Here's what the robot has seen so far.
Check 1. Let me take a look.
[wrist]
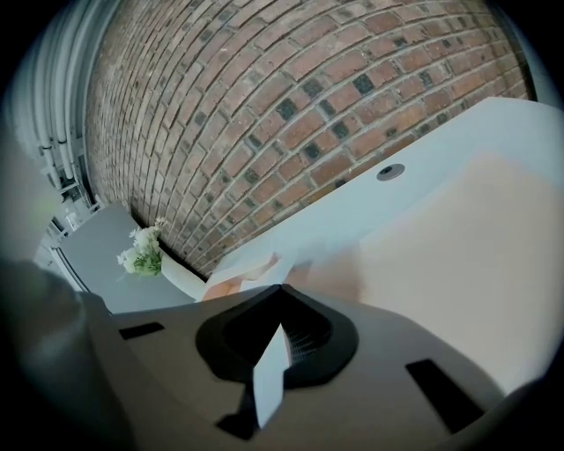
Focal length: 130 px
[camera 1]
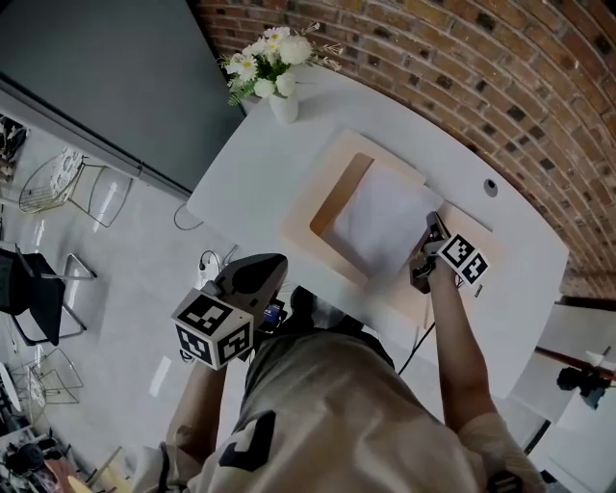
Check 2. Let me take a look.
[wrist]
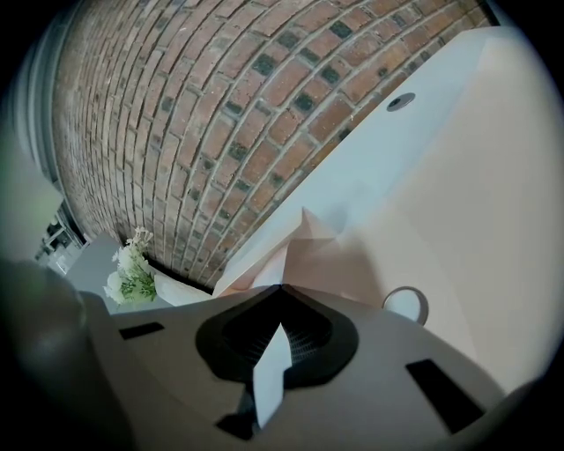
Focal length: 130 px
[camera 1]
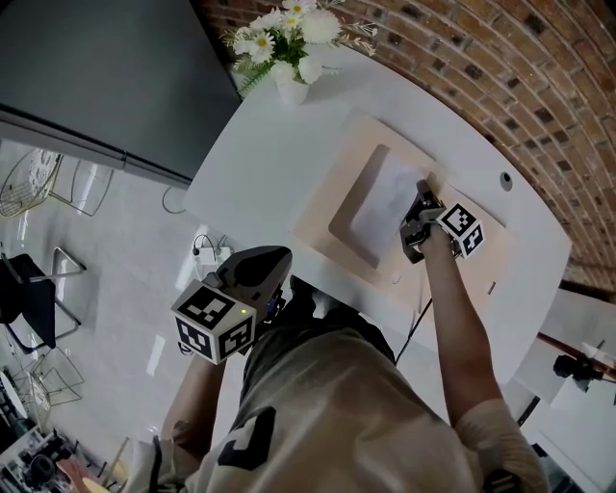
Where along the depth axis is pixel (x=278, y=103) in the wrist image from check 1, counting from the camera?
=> Roughly 25.5 centimetres
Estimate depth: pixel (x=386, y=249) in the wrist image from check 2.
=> Roughly 8.3 centimetres
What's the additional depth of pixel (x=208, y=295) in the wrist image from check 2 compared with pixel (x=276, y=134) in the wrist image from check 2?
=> Roughly 6.7 centimetres
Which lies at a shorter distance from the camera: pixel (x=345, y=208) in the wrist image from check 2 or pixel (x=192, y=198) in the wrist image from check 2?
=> Pixel (x=345, y=208) in the wrist image from check 2
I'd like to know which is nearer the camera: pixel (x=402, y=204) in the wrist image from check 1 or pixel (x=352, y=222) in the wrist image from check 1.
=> Pixel (x=402, y=204) in the wrist image from check 1
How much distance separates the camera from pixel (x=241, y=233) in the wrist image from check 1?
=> Roughly 52.8 centimetres
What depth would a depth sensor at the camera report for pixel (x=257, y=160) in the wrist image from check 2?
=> Roughly 30.6 centimetres
